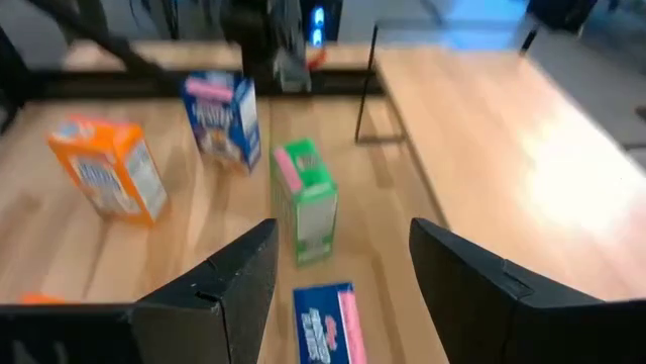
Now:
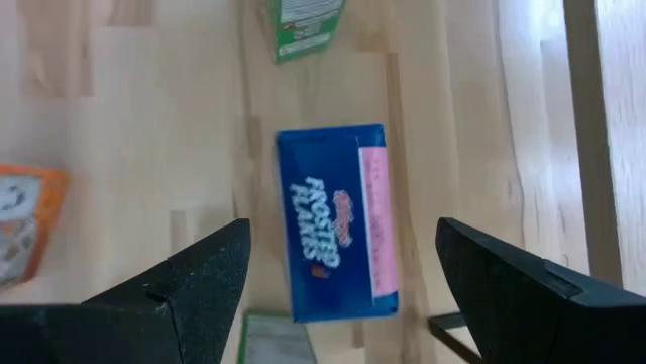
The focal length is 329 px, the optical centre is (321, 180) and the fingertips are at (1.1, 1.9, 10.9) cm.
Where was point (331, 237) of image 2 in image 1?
[324, 344]
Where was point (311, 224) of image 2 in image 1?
[313, 338]
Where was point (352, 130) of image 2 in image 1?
[334, 286]
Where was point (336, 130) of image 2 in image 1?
[326, 287]
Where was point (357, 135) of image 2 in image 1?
[337, 287]
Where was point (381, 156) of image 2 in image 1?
[351, 298]
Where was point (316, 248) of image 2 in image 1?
[316, 352]
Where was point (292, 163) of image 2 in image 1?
[302, 302]
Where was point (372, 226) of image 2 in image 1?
[349, 338]
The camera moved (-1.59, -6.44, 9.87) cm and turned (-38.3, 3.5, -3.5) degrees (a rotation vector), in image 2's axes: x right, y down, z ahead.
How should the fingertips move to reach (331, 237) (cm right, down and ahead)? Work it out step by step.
Same point in image 1: (324, 344)
Lens distortion: small
Corrected for the turn = (324, 344) rotated by (38.3, -3.5, 3.5) degrees = (301, 111)
Disparity in y = 111 - 237 = -126 px
Pixels from centre = 111 - 180 = -69 px
Depth = (focal length * move down - pixels from centre * move ahead) / disparity = (329 * (-6.44) - (-69) * 9.87) / (-126) = (-2118.76 - (-681.03)) / (-126) = -1437.73 / (-126) = 11.4 cm
Right of the camera = (x - centre x) * depth / focal length = (331 - 321) * 11.4 / 329 = 0.3 cm
Down from the camera = (y - centre y) * depth / focal length = (237 - 180) * 11.4 / 329 = 2.0 cm
Offset = (right, down, depth) - fingertips = (0.3, 2.0, 11.4) - (1.1, 1.9, 10.9) = (-0.8, 0.1, 0.5) cm
Between the fingers? yes
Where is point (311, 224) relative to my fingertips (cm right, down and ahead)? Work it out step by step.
Same point in image 1: (313, 338)
Lens distortion: small
Corrected for the turn = (313, 338) rotated by (38.3, -3.5, 3.5) degrees = (291, 105)
Disparity in y = 105 - 224 = -119 px
Pixels from centre = 105 - 180 = -75 px
Depth = (focal length * move down - pixels from centre * move ahead) / disparity = (329 * (-6.44) - (-75) * 9.87) / (-119) = (-2118.76 - (-740.25)) / (-119) = -1378.51 / (-119) = 11.6 cm
Right of the camera = (x - centre x) * depth / focal length = (311 - 321) * 11.6 / 329 = -0.4 cm
Down from the camera = (y - centre y) * depth / focal length = (224 - 180) * 11.6 / 329 = 1.6 cm
Offset = (right, down, depth) - fingertips = (-0.4, 1.6, 11.6) - (1.1, 1.9, 10.9) = (-1.5, -0.3, 0.7) cm
Between the fingers? maybe
